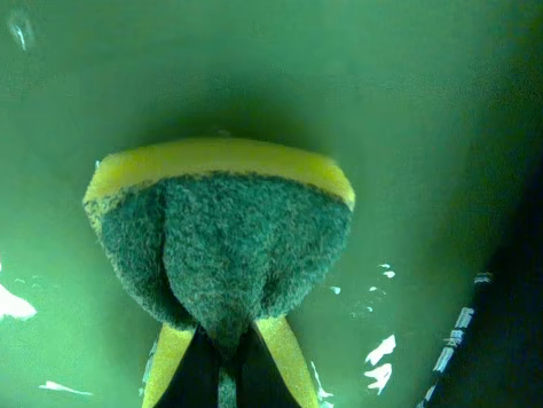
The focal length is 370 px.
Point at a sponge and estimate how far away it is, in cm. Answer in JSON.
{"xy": [220, 234], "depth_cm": 7.2}
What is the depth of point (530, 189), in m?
0.090
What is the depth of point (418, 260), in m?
0.099
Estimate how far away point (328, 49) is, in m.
0.082
